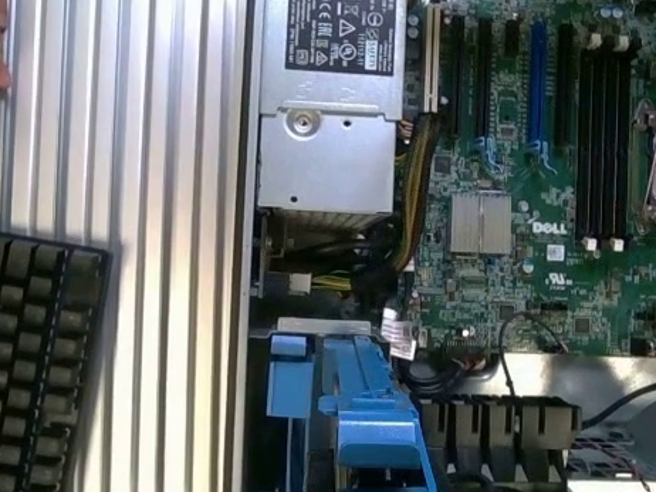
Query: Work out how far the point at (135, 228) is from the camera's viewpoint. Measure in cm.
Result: 41.1
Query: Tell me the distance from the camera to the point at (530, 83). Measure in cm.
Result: 40.5
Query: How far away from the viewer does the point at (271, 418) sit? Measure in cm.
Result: 28.7
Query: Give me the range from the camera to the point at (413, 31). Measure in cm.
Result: 39.5
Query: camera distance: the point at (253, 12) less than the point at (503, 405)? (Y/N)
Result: Y
